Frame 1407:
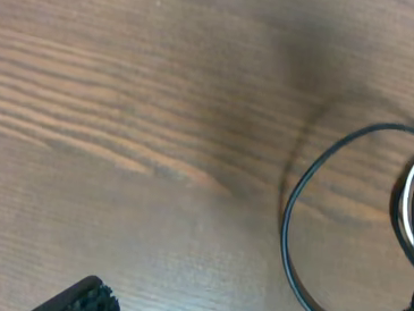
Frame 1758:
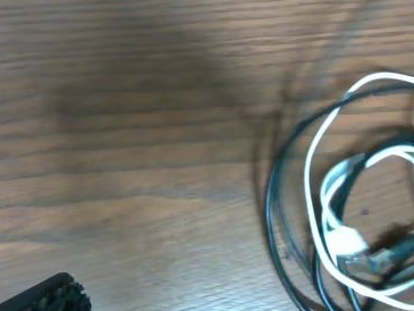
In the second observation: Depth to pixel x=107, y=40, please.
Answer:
22.5 cm
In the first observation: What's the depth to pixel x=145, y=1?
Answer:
30.8 cm
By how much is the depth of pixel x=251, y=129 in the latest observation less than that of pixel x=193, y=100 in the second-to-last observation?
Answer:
6.1 cm
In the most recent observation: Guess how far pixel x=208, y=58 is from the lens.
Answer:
23.0 cm
